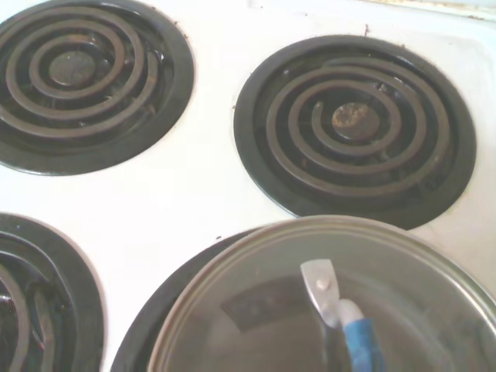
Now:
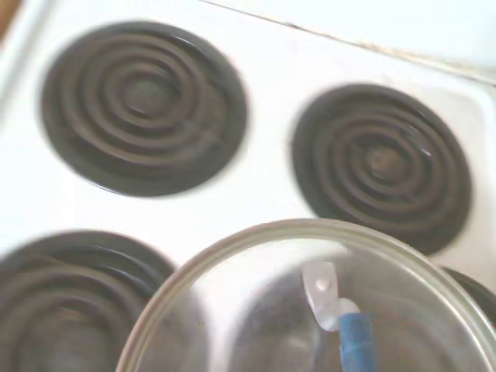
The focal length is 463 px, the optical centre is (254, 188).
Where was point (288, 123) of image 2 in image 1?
[239, 85]
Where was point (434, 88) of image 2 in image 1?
[426, 33]
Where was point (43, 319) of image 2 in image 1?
out of view
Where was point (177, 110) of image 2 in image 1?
[107, 80]
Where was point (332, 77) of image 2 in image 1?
[297, 31]
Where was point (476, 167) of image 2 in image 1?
[481, 119]
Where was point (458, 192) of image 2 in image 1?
[451, 148]
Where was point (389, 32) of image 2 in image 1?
out of view
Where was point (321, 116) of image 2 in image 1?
[277, 73]
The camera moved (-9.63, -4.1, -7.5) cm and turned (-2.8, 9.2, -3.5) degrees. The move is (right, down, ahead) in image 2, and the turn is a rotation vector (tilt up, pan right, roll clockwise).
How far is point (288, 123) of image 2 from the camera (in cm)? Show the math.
Match in image 1: (239, 85)
Lens distortion: small
With the camera's turn undone = (239, 85) rotated by (2.8, -9.2, 3.5) degrees = (170, 56)
Disparity in x = 170 − 288 = -118 px
Pixels from centre = 170 − 254 = -84 px
Depth = (focal length × move right − pixels from centre × move ahead) ÷ disparity = (463 × (-9.63) − (-84) × (-7.5)) ÷ (-118) = (-4458.69 − 630) ÷ (-118) = -5088.69 ÷ (-118) = 43.1 cm
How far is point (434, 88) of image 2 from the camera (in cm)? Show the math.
Match in image 1: (426, 33)
Lens distortion: small
With the camera's turn undone = (426, 33) rotated by (2.8, -9.2, 3.5) degrees = (357, 24)
Disparity in x = 357 − 434 = -77 px
Pixels from centre = 357 − 254 = 103 px
Depth = (focal length × move right − pixels from centre × move ahead) ÷ disparity = (463 × (-9.63) − 103 × (-7.5)) ÷ (-77) = (-4458.69 − (-772.5)) ÷ (-77) = -3686.19 ÷ (-77) = 47.9 cm
